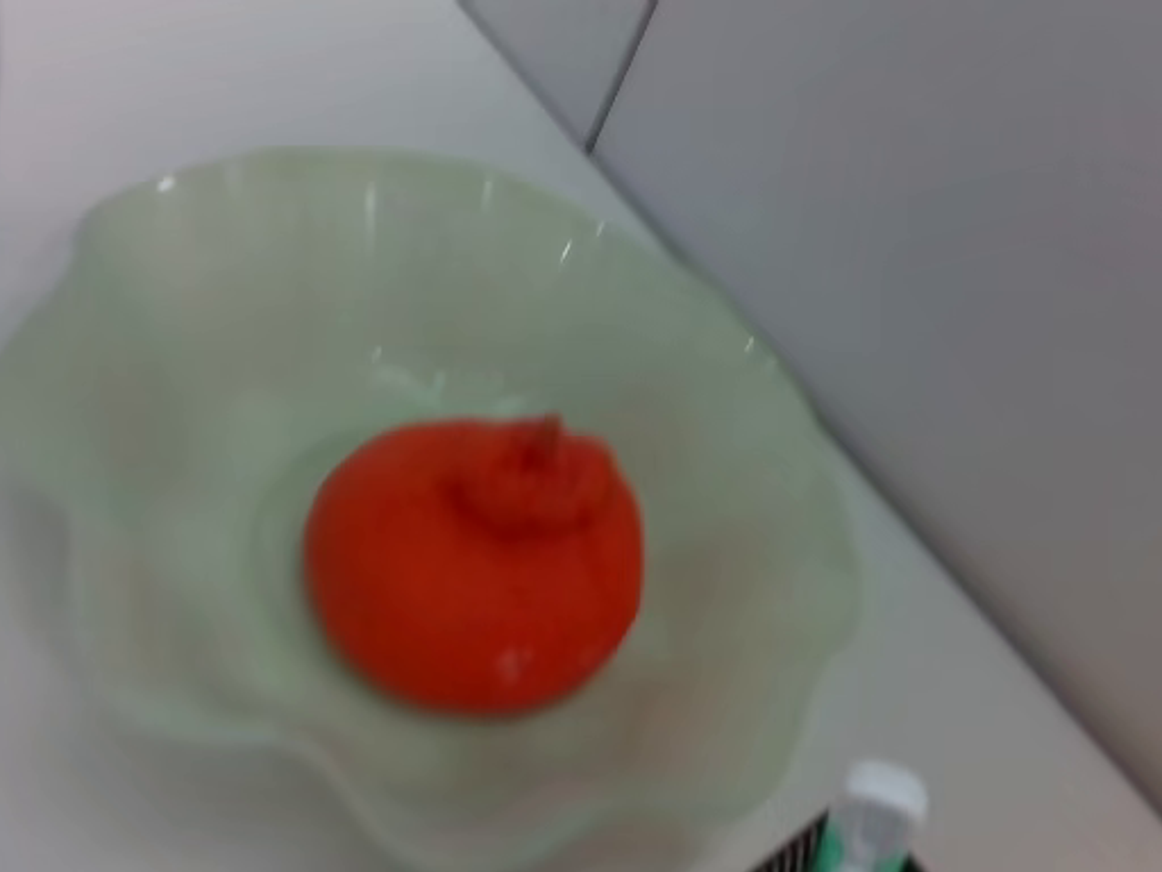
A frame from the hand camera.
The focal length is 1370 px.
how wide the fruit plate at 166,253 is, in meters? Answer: Approximately 0.221 m
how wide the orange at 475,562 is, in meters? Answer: Approximately 0.086 m
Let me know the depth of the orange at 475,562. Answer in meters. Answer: Approximately 0.336 m
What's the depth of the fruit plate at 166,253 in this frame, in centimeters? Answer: Approximately 36.0 cm
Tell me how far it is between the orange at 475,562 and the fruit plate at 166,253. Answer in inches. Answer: Approximately 4.6 in
